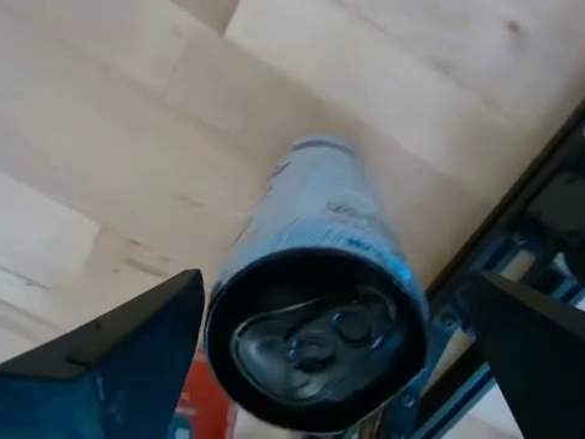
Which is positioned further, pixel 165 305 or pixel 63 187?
pixel 63 187

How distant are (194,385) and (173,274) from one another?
74 millimetres

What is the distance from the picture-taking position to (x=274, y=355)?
10.0 cm

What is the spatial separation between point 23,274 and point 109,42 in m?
0.172

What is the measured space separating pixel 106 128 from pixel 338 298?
7.91 inches

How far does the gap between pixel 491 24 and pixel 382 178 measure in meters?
0.100

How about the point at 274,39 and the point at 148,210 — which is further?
the point at 148,210

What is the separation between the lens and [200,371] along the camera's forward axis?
0.275 m

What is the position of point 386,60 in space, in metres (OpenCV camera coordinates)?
(0.052, -0.087, 0.215)

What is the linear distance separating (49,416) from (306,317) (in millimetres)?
59

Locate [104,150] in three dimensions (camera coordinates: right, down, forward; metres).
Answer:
(-0.114, -0.042, 0.244)

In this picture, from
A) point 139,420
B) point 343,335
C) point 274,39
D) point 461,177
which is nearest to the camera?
point 139,420

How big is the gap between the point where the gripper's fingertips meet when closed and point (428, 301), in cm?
17.3

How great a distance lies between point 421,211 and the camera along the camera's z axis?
245 millimetres

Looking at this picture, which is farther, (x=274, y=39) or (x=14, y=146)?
(x=14, y=146)

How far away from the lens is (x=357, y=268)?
9.6cm

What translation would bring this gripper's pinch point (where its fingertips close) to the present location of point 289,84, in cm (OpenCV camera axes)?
(-1.6, -9.4, 11.5)

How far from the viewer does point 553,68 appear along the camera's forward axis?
0.211 meters

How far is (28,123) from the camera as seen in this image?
0.791 ft

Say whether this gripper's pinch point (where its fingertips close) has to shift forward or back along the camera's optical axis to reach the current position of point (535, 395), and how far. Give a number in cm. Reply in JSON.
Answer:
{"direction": "back", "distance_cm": 2.6}

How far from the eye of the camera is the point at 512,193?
0.232m

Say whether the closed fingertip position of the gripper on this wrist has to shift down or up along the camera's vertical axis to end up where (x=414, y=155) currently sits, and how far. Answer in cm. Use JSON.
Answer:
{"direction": "up", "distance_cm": 5.7}

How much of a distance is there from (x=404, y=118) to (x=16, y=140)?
233 mm

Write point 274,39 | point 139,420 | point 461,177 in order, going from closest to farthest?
point 139,420 → point 274,39 → point 461,177

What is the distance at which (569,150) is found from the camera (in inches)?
8.20

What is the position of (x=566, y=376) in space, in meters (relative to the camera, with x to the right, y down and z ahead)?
(0.053, 0.030, 0.074)

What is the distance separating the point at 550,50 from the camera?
0.208m
